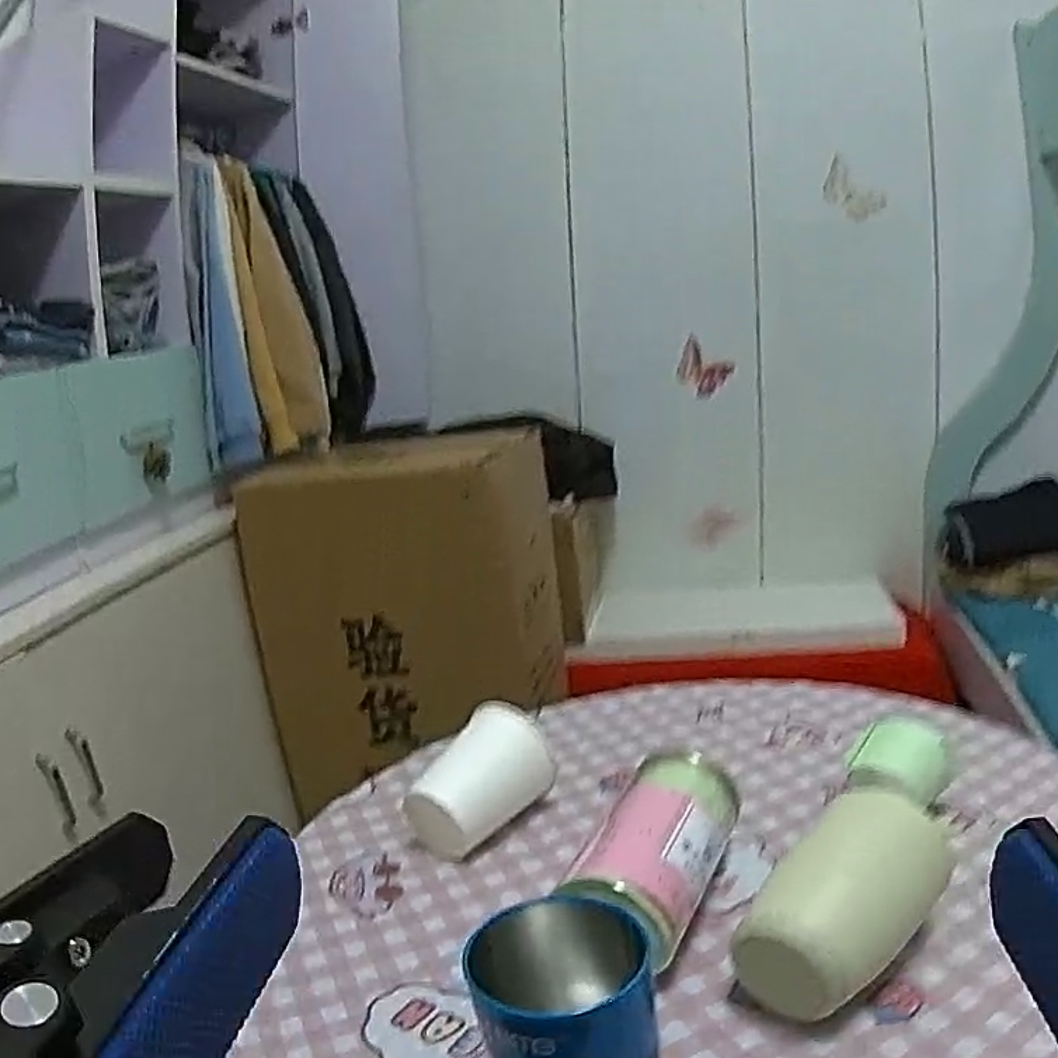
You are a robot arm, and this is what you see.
Horizontally in the image, the pink tin at x=658, y=852 is, relative to the green cap at x=905, y=755, to the left.
If the robot picked up the pink tin at x=658, y=852, it would carry it to the cardboard box at x=403, y=599 by moving it to the left in the frame.
If the robot picked up the pink tin at x=658, y=852, it would carry it to the white paper cup by moving it to the left in the frame.
the on-screen vertical direction for getting the cardboard box at x=403, y=599 to the white paper cup is down
In image terms, the vertical direction the cardboard box at x=403, y=599 must move to reach the pink tin at x=658, y=852 is down.
Pushing the cardboard box at x=403, y=599 to the pink tin at x=658, y=852 moves it, in depth from the camera, closer
